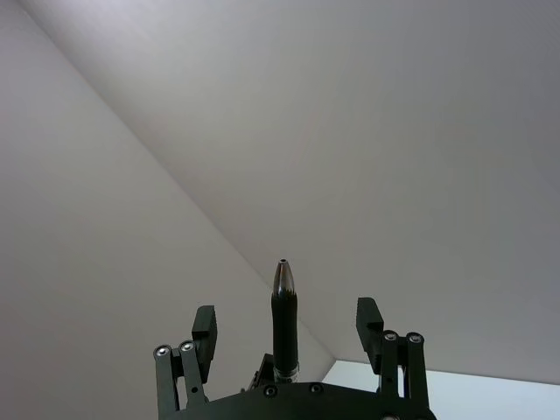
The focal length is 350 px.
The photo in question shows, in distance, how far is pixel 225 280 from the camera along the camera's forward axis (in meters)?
0.787

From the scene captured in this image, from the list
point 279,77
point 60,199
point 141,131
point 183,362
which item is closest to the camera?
point 183,362

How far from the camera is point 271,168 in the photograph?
53.4cm

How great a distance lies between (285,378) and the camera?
0.148 m

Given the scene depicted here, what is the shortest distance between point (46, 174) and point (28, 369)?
14.08 inches

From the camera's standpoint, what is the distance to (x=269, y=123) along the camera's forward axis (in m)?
0.472

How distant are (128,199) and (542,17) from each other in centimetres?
72.4

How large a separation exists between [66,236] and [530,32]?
0.747m

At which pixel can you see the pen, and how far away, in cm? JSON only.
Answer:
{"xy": [284, 324], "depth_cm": 14.4}

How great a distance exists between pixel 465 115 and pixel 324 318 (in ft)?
1.846

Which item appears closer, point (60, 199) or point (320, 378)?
point (60, 199)

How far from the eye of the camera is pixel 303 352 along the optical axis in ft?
2.662

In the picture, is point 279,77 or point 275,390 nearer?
point 275,390

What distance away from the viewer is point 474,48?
25.8 centimetres

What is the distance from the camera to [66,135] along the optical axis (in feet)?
2.346

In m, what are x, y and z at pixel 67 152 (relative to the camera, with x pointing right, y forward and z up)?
(-0.436, 0.707, 0.119)

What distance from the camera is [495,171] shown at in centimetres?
30.5

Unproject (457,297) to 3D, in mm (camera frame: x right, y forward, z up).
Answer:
(227, 435, -111)
